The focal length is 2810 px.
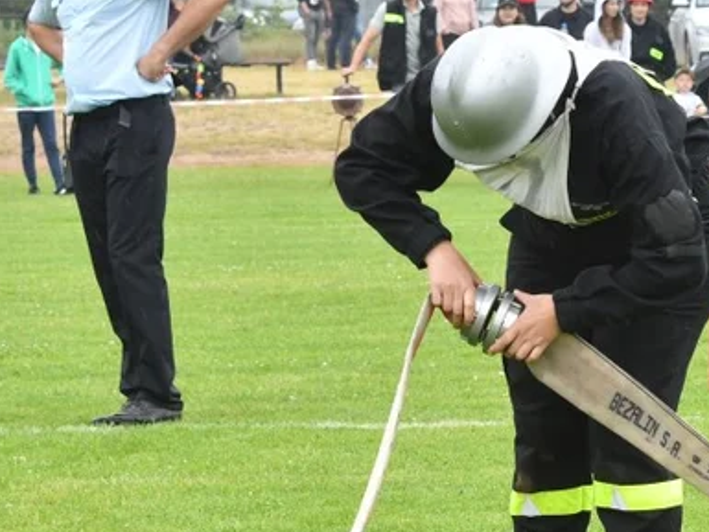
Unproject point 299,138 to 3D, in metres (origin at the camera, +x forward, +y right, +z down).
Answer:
(34.64, -0.68, -1.56)

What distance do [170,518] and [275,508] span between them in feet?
1.18

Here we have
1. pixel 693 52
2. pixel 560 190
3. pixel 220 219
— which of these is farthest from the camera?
pixel 693 52

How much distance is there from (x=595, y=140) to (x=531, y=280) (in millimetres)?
478

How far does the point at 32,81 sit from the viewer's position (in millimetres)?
27558

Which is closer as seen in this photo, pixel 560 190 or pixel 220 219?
pixel 560 190

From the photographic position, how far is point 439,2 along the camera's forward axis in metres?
28.3

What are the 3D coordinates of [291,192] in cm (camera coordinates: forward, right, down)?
(2792, -62, -73)

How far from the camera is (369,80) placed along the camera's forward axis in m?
39.3

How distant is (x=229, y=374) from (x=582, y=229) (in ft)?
22.4

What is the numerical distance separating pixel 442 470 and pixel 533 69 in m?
4.28

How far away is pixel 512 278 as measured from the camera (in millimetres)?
6626

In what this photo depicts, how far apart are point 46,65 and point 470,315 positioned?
22259 mm

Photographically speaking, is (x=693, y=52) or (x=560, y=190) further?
(x=693, y=52)

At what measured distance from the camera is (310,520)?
9144 mm

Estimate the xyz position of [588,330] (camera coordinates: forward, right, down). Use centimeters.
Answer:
(626, 52, 14)

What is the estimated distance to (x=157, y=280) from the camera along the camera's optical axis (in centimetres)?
1131

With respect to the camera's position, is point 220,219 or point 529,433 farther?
point 220,219

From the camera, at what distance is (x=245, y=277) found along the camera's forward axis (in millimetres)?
18428

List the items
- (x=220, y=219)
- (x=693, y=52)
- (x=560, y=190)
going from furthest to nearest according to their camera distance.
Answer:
(x=693, y=52), (x=220, y=219), (x=560, y=190)

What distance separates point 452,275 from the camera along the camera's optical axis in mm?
6353

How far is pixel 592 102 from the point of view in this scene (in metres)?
6.21

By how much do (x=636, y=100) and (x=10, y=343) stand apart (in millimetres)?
8865
